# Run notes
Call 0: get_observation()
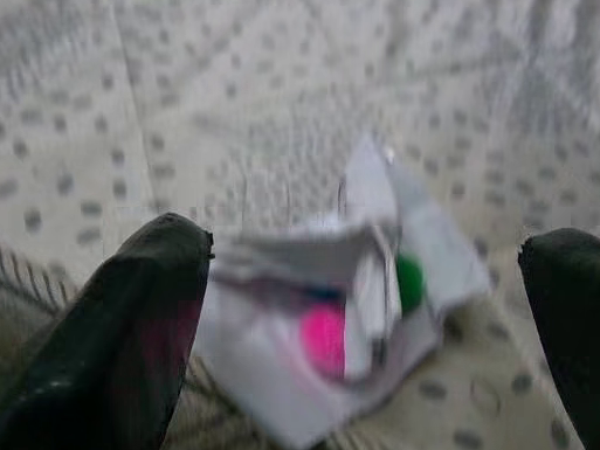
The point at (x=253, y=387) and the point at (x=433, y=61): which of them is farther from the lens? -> the point at (x=433, y=61)
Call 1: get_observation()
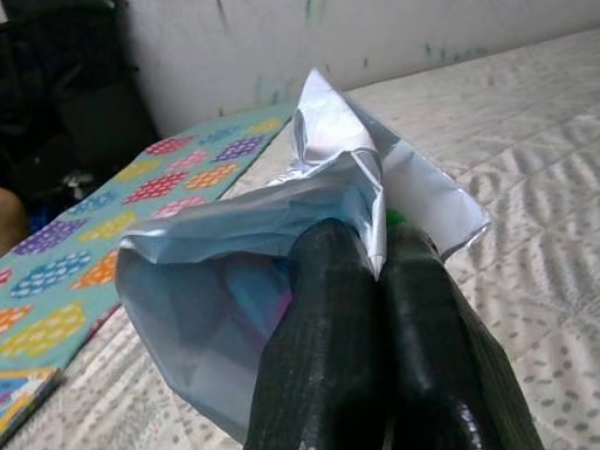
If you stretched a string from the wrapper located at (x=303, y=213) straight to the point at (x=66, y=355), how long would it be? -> about 54.6 centimeters
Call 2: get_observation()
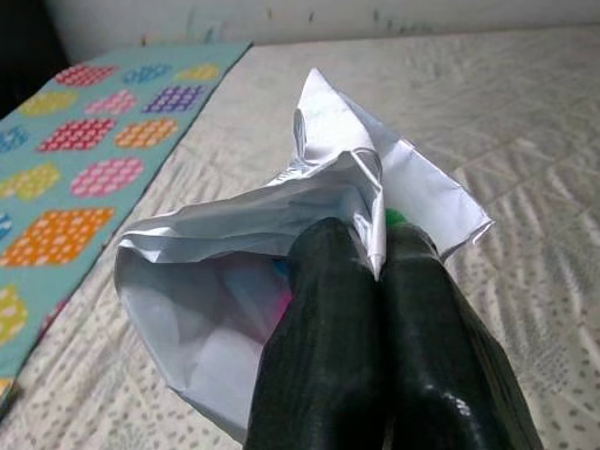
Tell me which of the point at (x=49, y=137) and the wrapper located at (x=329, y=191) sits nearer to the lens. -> the wrapper located at (x=329, y=191)
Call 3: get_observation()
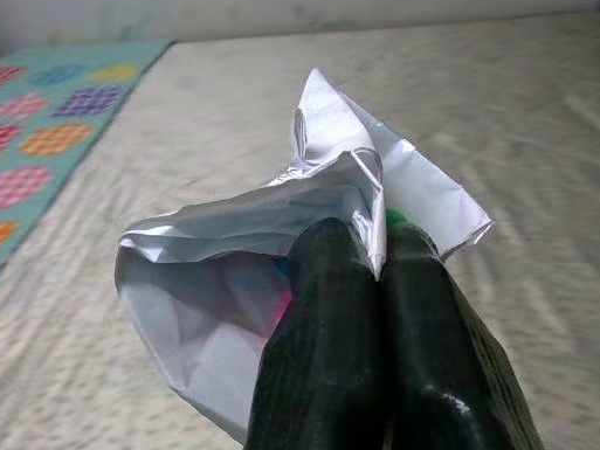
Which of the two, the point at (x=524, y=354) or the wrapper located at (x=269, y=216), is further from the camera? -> the point at (x=524, y=354)
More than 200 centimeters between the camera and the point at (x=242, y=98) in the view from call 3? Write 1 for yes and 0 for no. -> 0
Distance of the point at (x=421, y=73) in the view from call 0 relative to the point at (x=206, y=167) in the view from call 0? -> about 11.5 centimeters
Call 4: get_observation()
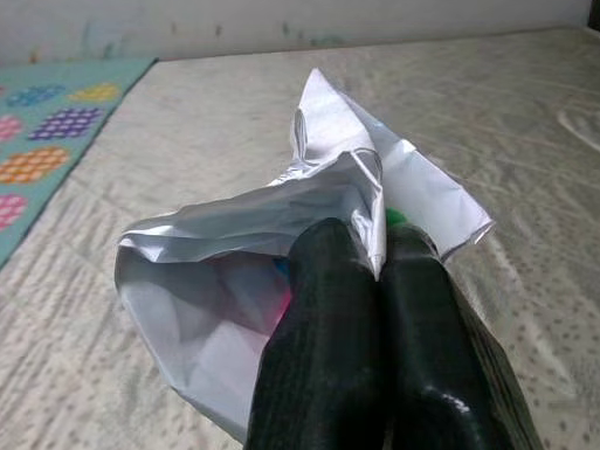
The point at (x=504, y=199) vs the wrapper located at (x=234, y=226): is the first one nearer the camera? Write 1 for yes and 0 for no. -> 0
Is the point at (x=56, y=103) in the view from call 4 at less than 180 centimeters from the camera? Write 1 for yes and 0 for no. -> 1
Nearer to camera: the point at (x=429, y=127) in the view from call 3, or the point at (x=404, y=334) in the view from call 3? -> the point at (x=404, y=334) in the view from call 3
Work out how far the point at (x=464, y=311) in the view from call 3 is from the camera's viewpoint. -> about 6.7 centimeters
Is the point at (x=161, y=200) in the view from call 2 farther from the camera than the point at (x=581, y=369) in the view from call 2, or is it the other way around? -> the point at (x=161, y=200) in the view from call 2
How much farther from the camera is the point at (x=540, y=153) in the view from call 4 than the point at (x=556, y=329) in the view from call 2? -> 28.5 centimeters
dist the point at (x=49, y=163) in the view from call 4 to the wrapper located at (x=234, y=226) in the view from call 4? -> about 88.0 centimeters
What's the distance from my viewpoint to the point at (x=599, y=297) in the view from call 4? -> about 49.4 centimeters
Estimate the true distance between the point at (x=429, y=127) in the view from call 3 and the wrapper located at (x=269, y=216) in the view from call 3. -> about 75.2 centimeters
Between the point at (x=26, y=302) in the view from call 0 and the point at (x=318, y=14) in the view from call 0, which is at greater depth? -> the point at (x=318, y=14) in the view from call 0
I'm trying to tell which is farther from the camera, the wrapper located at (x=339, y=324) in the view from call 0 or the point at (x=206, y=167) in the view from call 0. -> the point at (x=206, y=167) in the view from call 0
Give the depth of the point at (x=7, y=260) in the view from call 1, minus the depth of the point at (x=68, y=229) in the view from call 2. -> 24.1 centimeters
